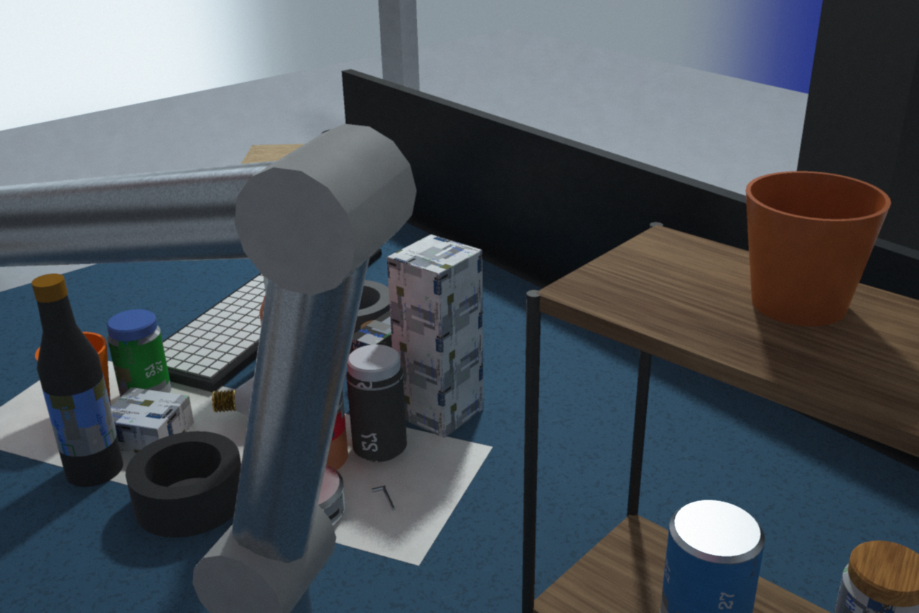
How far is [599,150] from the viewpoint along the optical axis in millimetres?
1279

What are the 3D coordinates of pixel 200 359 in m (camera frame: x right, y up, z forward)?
(-0.330, -0.067, 1.212)

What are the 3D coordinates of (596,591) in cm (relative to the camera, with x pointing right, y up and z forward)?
(12.3, -25.4, 84.9)

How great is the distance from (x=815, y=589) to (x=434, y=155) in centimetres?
92.8

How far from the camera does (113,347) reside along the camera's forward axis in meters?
1.108

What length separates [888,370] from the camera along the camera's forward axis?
590 millimetres

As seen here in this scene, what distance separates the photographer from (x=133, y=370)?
43.94 inches

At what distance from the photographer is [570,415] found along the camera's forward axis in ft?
3.660

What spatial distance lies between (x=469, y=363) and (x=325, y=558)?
39.2 centimetres

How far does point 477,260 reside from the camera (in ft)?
3.385

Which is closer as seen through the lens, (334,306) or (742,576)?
(334,306)

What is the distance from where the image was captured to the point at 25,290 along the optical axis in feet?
4.713

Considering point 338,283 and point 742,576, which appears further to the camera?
point 742,576

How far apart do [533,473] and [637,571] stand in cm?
18.5

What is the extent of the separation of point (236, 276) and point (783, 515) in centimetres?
87.9

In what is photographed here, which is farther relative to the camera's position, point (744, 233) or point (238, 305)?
point (238, 305)

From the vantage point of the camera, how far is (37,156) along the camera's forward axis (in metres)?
4.681
